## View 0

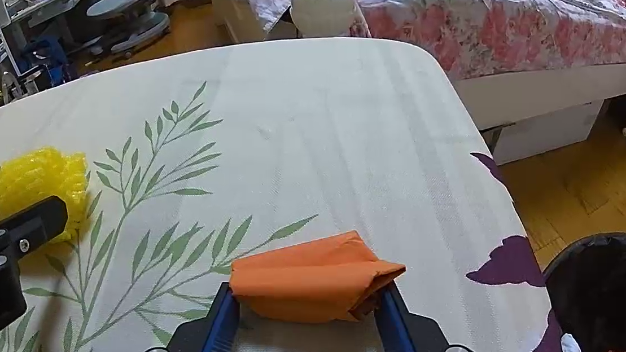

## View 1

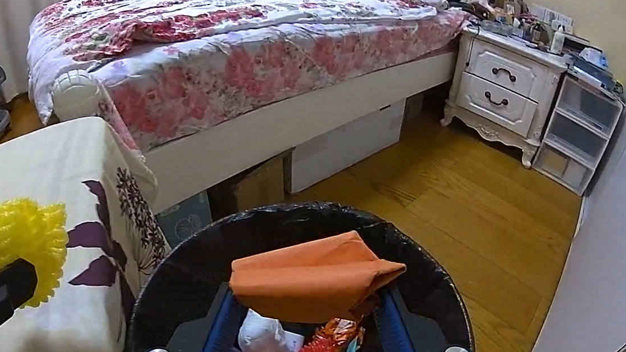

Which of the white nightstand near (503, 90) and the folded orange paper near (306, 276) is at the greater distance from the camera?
the white nightstand
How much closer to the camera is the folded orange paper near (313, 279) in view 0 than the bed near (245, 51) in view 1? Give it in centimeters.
61.6 cm
